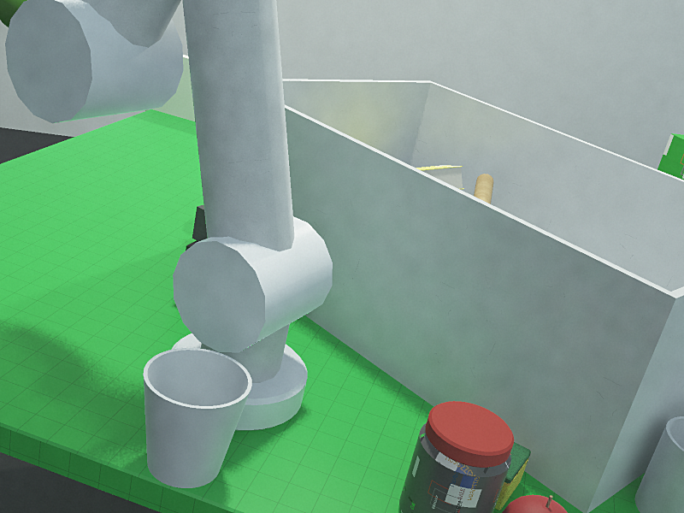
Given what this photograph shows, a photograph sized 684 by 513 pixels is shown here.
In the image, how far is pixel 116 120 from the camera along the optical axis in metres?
4.022

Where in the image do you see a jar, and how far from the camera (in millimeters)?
(457,461), 628 millimeters

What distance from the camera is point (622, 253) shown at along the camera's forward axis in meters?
1.096

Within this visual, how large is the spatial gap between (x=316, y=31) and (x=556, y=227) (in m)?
3.115

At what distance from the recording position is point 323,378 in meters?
0.851

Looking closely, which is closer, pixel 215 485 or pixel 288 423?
pixel 215 485

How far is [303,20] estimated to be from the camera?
158.26 inches

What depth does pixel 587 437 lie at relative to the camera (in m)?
0.724

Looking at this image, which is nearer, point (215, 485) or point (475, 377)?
point (215, 485)

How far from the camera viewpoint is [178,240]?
3.553 feet

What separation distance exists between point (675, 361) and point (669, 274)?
0.359m

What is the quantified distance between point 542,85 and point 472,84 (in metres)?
0.405

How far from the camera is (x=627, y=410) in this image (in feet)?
2.273

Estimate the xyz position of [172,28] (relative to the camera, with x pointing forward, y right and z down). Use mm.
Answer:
(727, -149, -201)

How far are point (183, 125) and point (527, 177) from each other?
695 mm

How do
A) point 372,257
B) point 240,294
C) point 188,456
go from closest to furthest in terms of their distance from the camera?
point 188,456 < point 240,294 < point 372,257

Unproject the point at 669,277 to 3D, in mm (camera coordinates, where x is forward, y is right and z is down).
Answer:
(1055, 418, 27)

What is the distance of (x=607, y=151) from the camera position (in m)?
1.091
